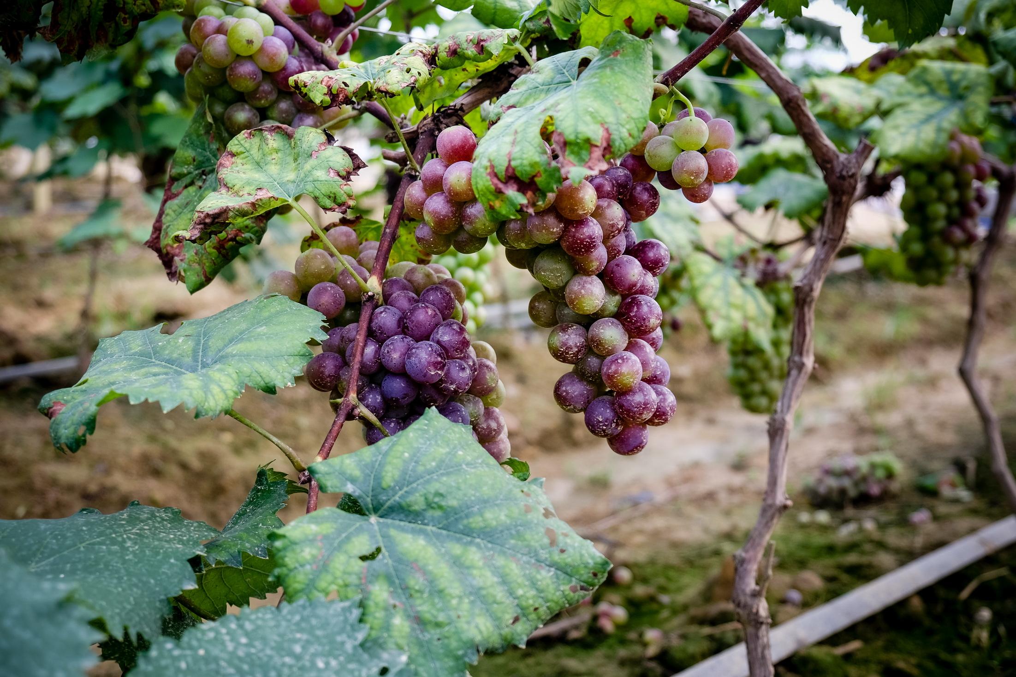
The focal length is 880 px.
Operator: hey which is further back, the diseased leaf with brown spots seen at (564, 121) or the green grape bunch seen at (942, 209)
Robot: green grape bunch
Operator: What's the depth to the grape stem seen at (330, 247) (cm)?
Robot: 41.5
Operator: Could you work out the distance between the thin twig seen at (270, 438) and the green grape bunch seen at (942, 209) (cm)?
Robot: 78.0
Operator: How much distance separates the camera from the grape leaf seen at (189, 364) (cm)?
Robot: 40.9
